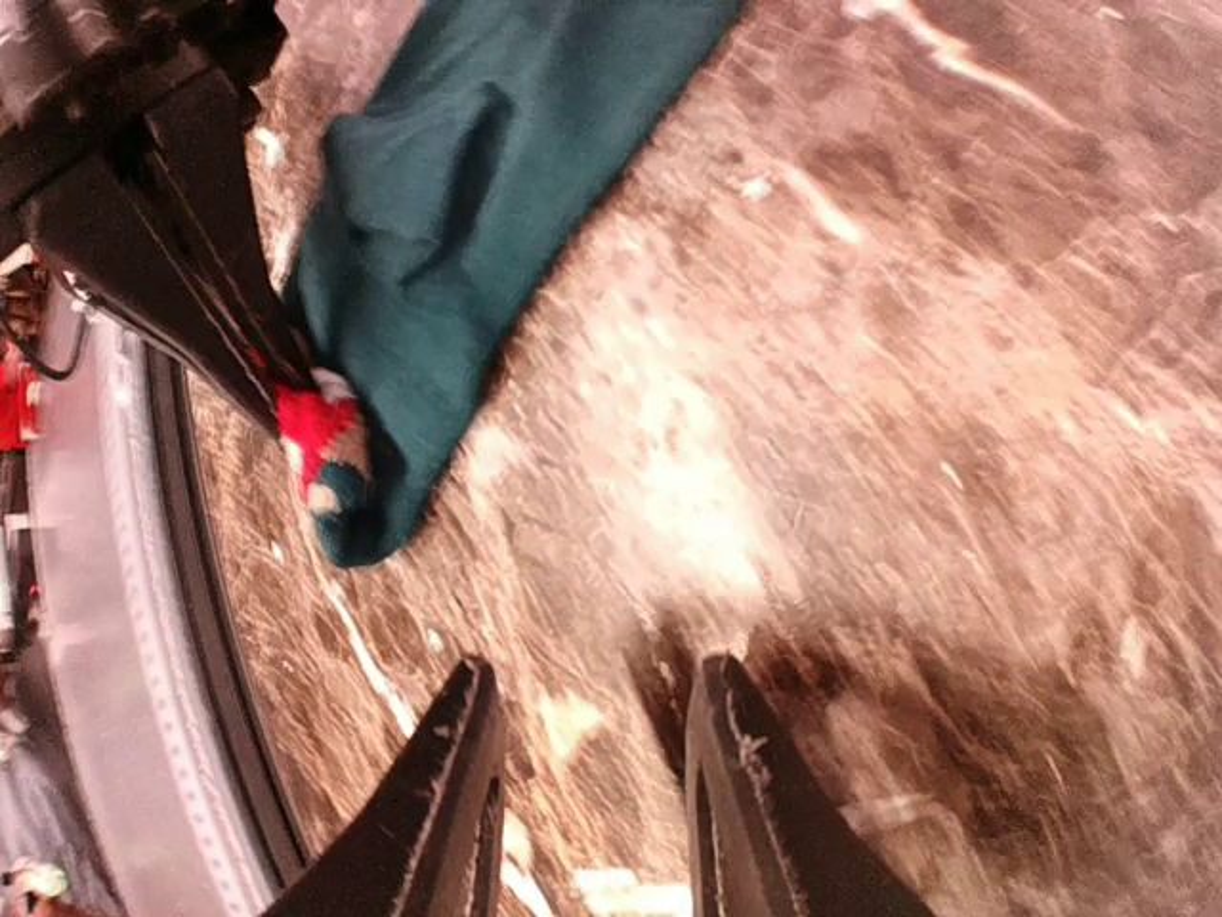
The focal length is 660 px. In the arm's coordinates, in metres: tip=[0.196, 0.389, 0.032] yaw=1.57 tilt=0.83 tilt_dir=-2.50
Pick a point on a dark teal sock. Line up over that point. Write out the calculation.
Dark teal sock: at (510, 106)
Spot straight below the gripper: (682, 653)
Error right in the picture ≈ -0.031 m
Error up in the picture ≈ 0.099 m
Picture right, in the arm's axes = (cos(yaw), sin(yaw)) = (cos(1.57), sin(1.57)) = (0.001, 1.000)
Picture up, in the arm's axes = (-sin(yaw), cos(yaw)) = (-1.000, 0.001)
Move = error right × picture right + error up × picture up = -0.031 × (0.001, 1.000) + 0.099 × (-1.000, 0.001) = (-0.099, -0.031) m
New position = tip + move = (0.196, 0.389) + (-0.099, -0.031) = (0.097, 0.358) m
Length of the move = √((-0.099)² + (-0.031)²) = 0.104 m
Lined up before the move (within 0.02 m)? 0.104 ≥ 0.02, so no
